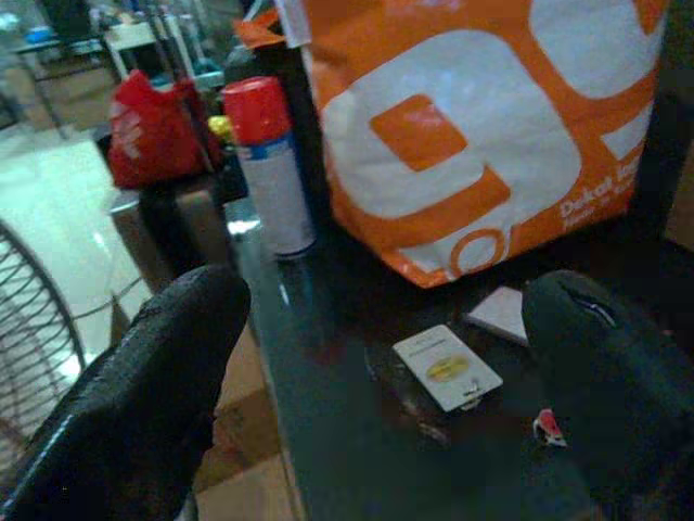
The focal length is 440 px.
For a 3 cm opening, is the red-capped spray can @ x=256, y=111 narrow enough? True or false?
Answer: false
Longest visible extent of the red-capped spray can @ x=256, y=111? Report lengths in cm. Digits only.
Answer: 19.0
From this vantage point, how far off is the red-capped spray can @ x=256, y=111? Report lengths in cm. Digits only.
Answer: 41.7
